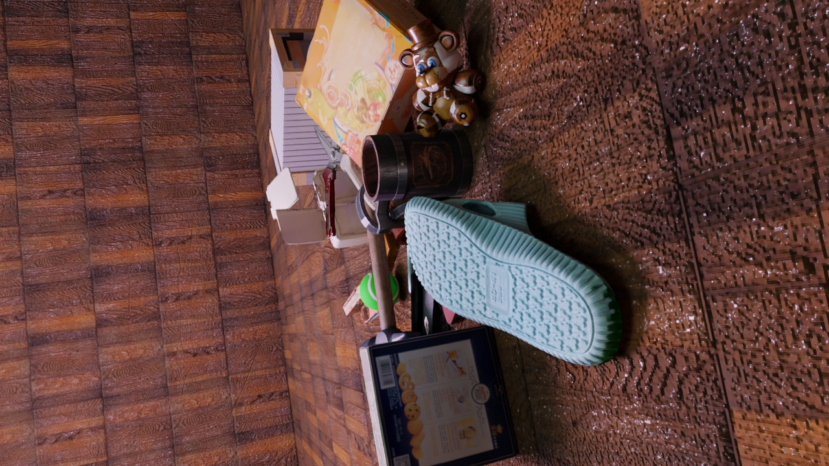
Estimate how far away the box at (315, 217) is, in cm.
97.7
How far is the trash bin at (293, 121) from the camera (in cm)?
110.3
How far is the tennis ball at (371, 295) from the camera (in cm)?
95.5
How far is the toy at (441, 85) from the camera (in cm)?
63.0
